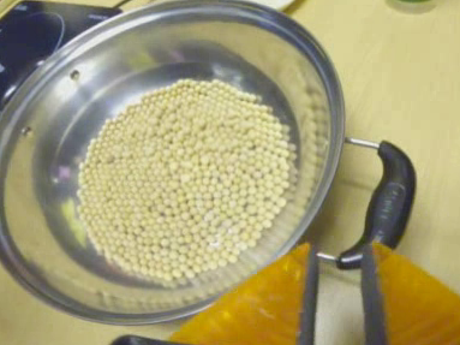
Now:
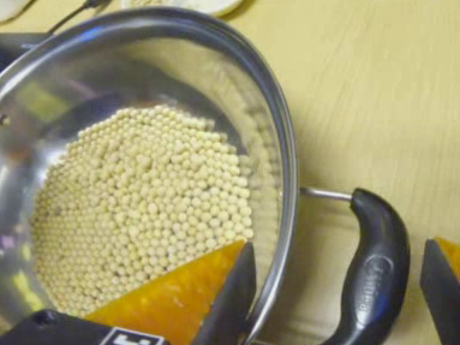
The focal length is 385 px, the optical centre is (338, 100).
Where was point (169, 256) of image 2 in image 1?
[215, 200]
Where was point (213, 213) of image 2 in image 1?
[256, 167]
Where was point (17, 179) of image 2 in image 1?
[76, 128]
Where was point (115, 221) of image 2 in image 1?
[168, 170]
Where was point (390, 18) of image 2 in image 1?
[412, 34]
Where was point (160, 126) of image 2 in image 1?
[215, 96]
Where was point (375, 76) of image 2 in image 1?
[394, 78]
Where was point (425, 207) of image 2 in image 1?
[423, 180]
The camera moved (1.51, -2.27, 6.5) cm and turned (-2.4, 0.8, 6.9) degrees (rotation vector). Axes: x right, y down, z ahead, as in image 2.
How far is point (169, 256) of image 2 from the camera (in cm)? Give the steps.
Same point in image 1: (215, 200)
Lens distortion: too large to triangulate
Estimated depth ~ 19.7 cm
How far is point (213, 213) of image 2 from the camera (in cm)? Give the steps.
Same point in image 1: (256, 167)
Lens distortion: too large to triangulate
Estimated depth ~ 21.3 cm
